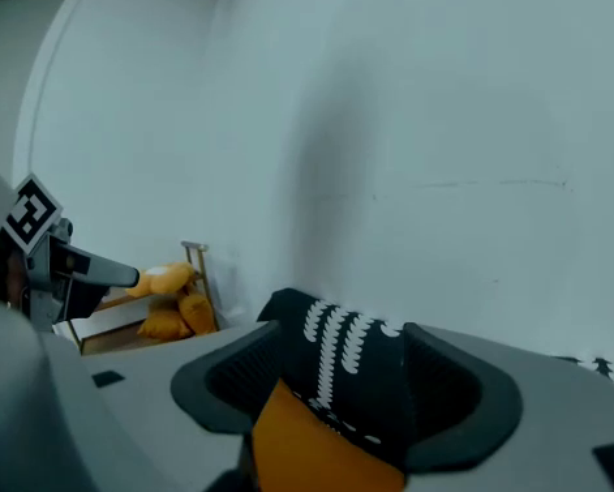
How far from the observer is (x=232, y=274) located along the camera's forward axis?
3.398 ft

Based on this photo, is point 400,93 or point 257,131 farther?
point 257,131

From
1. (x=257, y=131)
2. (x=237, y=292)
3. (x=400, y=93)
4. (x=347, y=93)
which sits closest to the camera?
(x=400, y=93)

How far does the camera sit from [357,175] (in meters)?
0.386

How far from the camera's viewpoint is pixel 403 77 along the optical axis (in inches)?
10.38

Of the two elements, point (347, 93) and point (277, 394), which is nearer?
point (347, 93)

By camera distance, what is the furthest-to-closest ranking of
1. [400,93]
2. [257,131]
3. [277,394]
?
1. [257,131]
2. [277,394]
3. [400,93]

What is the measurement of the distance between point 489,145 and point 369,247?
0.949 ft

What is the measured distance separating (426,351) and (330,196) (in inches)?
16.57

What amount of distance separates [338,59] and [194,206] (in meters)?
0.995

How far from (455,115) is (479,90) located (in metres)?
0.059

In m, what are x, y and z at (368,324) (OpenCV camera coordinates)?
(0.129, 0.173, 0.401)

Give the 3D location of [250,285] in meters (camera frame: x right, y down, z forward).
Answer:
(-0.255, 0.177, 0.892)

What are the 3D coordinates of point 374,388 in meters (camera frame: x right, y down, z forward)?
(0.129, 0.299, 0.347)

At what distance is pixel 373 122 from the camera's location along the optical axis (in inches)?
13.07

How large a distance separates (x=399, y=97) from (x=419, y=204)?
0.684 ft

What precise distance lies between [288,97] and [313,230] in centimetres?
40.1

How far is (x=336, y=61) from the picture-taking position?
1.168ft

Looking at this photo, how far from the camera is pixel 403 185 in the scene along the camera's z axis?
31.8cm

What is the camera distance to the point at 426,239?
0.304 m

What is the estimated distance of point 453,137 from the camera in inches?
9.22

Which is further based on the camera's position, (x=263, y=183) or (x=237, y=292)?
(x=237, y=292)

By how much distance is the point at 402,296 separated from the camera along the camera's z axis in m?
0.360
